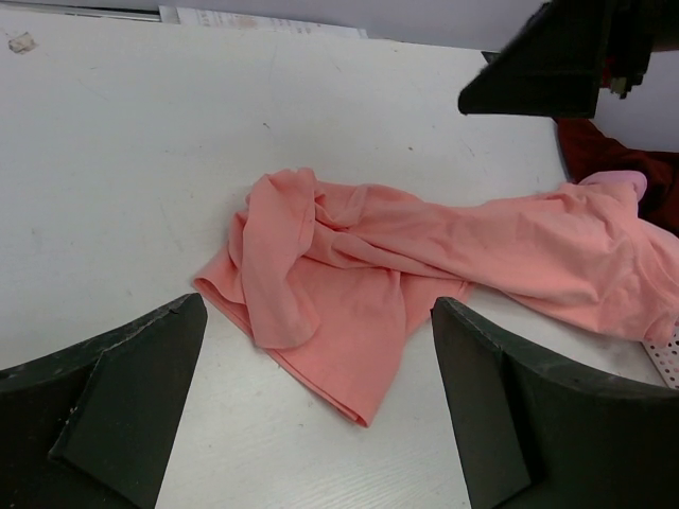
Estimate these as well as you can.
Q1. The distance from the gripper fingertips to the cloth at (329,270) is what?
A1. ~29.1 centimeters.

